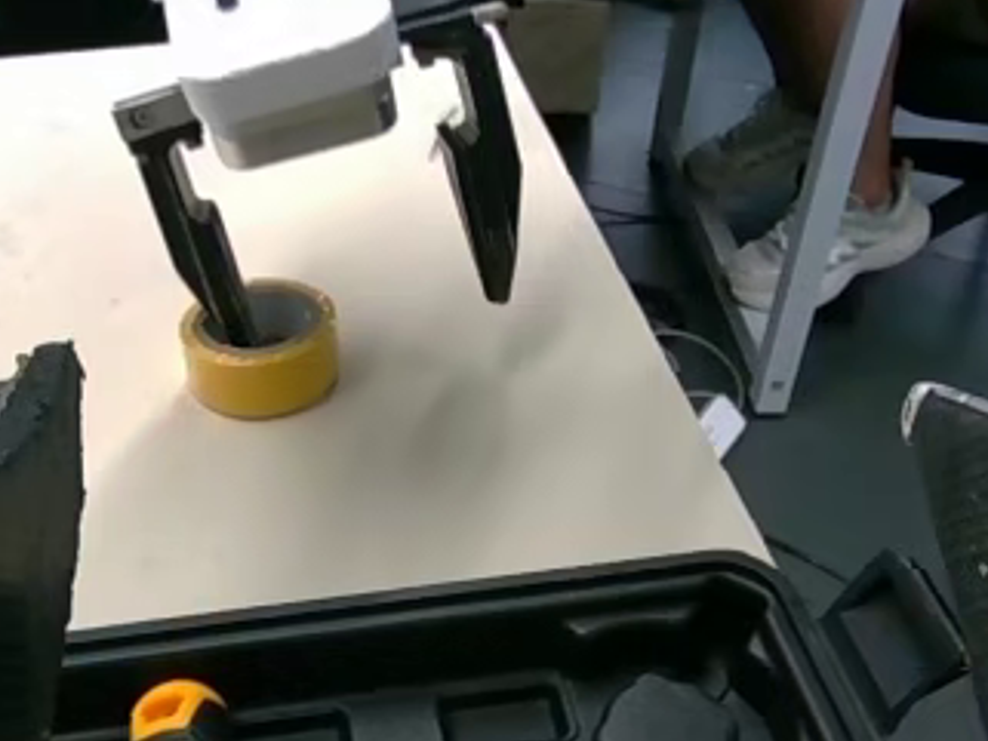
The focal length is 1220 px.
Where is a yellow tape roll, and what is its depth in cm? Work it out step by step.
Position in the image: (278, 379)
Edge pixels: (186, 356), (337, 343)
Span in pixels = √((337 - 186)² + (356 - 343)²) = 152 px
True span ≈ 4.7 cm
Distance from the camera = focal length × true span / span in pixels = 1220 × 4.7 / 152 = 37.7 cm
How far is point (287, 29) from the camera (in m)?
0.236
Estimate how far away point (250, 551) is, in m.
0.332
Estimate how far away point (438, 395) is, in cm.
38.6
